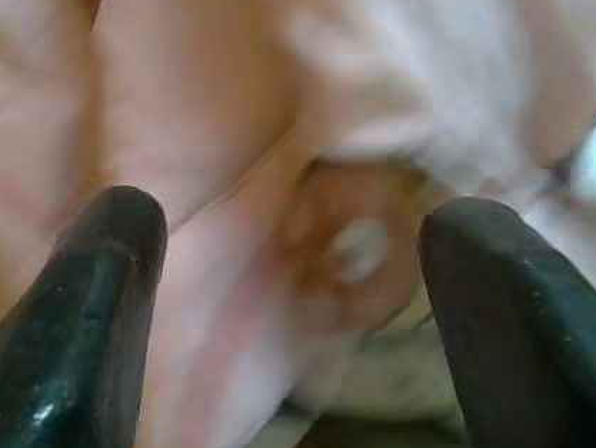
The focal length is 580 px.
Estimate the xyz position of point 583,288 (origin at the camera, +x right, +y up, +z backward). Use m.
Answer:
(0.034, -0.007, -0.071)

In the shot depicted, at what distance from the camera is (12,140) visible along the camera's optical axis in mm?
198

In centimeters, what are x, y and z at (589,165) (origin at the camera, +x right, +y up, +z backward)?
(9.8, 2.0, -20.2)

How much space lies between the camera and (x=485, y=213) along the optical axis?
9.3 cm

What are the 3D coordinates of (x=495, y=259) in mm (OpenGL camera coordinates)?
(26, -5, -79)

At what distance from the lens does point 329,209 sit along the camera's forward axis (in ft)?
0.442

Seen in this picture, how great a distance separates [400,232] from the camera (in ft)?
0.464

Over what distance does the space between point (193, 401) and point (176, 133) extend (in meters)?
0.073

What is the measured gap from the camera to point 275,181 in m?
0.146

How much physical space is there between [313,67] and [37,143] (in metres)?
0.119

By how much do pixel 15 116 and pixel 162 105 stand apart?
0.235ft

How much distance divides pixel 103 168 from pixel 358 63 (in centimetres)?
8.1

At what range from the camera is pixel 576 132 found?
0.193 m

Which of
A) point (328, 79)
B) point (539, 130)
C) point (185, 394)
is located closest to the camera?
point (328, 79)

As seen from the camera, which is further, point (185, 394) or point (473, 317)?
point (185, 394)

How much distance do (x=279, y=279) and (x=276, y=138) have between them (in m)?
0.037

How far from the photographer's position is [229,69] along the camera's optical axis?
16.0 centimetres

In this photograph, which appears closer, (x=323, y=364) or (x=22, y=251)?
(x=323, y=364)

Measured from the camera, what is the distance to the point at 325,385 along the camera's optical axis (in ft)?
0.583

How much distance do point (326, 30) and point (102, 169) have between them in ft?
0.258

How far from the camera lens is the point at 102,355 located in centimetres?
6.1

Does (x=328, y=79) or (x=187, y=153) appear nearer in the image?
(x=328, y=79)

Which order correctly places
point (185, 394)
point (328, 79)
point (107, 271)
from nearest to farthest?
1. point (107, 271)
2. point (328, 79)
3. point (185, 394)
